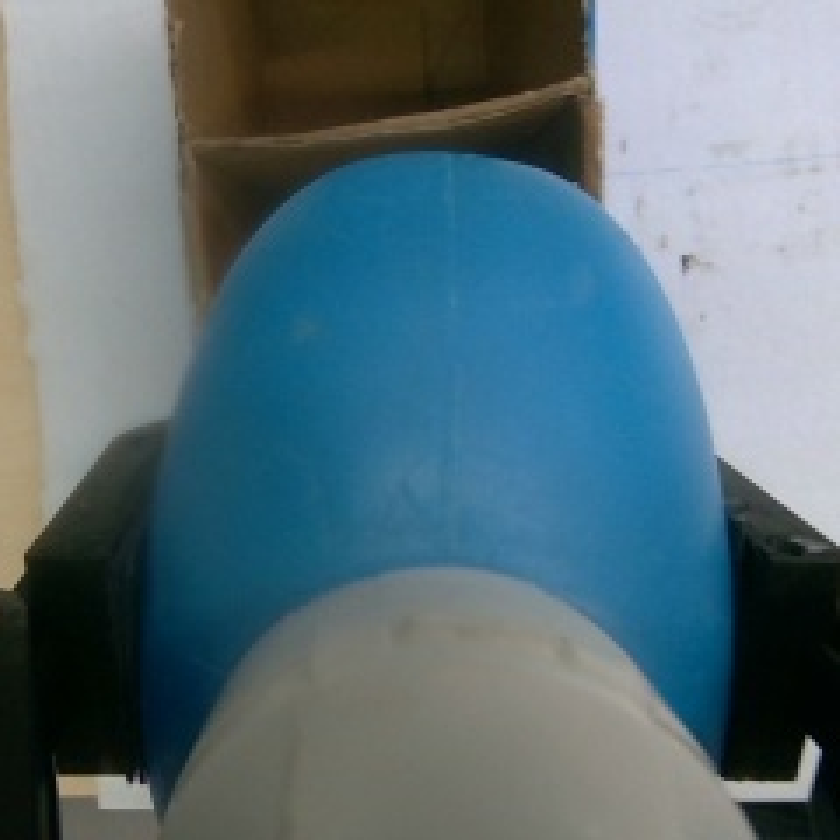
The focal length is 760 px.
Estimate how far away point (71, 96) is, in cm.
35.4
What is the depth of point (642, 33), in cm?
32.2
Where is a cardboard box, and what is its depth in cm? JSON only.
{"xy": [320, 82], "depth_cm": 33.0}
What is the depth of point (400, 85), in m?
0.328
